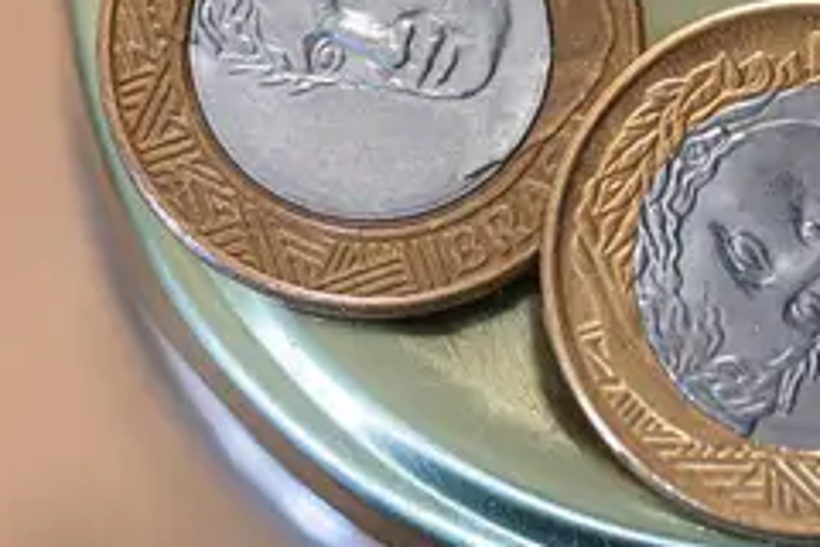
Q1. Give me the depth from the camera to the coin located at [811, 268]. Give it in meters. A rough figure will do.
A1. 0.16

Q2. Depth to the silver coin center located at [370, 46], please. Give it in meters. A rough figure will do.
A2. 0.16

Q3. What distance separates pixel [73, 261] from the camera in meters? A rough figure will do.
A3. 0.18

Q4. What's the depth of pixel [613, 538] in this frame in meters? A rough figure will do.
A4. 0.16

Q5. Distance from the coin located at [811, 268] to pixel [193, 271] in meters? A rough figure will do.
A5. 0.03

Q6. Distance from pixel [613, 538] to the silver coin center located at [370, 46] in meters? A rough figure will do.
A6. 0.03

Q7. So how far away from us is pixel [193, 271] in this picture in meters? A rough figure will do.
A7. 0.16

